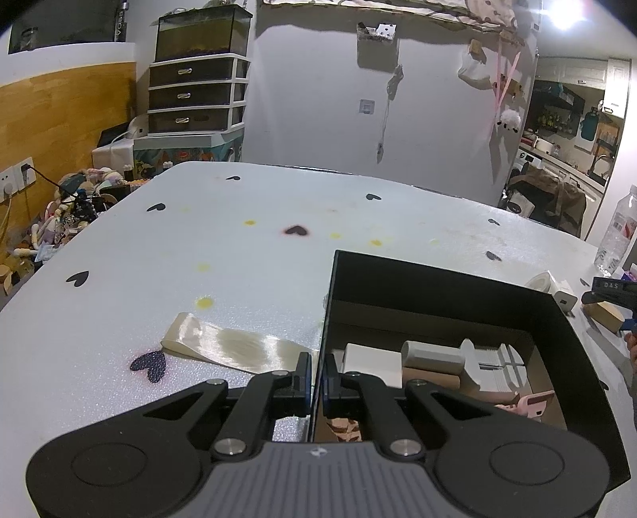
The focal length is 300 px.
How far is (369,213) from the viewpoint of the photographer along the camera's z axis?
441 mm

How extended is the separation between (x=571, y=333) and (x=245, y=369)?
0.251 m

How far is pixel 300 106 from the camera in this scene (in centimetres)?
99.0

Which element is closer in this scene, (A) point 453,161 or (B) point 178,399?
(B) point 178,399

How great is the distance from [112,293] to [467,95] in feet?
4.119

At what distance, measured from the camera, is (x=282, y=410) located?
90 millimetres

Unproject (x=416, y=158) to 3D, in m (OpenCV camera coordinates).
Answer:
(0.392, -0.529, 1.061)

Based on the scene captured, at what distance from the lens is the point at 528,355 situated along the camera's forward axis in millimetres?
216

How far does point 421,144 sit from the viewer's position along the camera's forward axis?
3.364ft

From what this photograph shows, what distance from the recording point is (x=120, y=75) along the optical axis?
0.783 meters

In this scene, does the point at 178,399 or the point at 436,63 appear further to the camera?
the point at 436,63

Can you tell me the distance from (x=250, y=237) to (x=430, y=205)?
352mm

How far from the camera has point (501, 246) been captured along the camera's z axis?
1.401 feet

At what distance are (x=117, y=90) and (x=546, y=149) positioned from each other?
319.5cm

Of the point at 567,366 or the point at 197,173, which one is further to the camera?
the point at 197,173

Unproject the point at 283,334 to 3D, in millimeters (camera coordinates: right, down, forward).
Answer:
(-27, 34, 230)

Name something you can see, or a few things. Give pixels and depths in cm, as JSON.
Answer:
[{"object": "pale ribbon-like strip", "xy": [235, 349], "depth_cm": 21.0}, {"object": "table", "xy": [199, 247], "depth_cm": 31.4}, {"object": "black box", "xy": [437, 279], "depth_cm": 21.0}]

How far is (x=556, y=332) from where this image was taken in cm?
18.6
